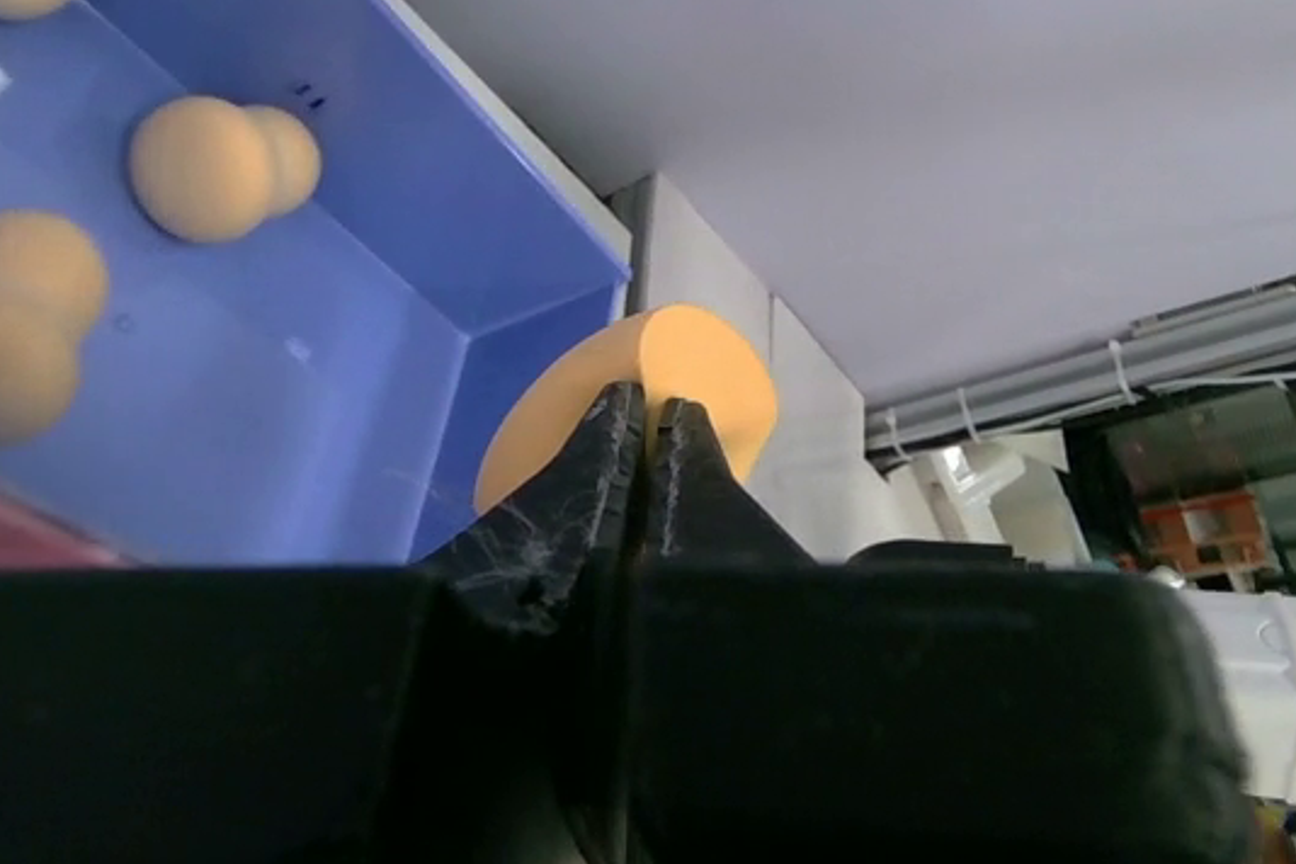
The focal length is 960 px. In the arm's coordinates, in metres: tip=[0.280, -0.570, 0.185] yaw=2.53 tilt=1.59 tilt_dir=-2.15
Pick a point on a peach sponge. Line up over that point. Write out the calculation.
Peach sponge: pixel (688, 362)
Spot straight below the gripper: (518, 468)
Offset right in the picture ≈ 0.001 m
Offset up in the picture ≈ 0.008 m
Picture right, in the arm's axes = (cos(yaw), sin(yaw)) = (cos(2.53), sin(2.53)) = (-0.819, 0.574)
Picture up, in the arm's axes = (-sin(yaw), cos(yaw)) = (-0.574, -0.819)
Move = offset right × picture right + offset up × picture up = 0.001 × (-0.819, 0.574) + 0.008 × (-0.574, -0.819) = (-0.005, -0.006) m
New position = tip + move = (0.280, -0.570) + (-0.005, -0.006) = (0.275, -0.576) m
Length of the move = √((-0.005)² + (-0.006)²) = 0.008 m
Already lined up (within 0.02 m)? 0.008 < 0.02, so yes
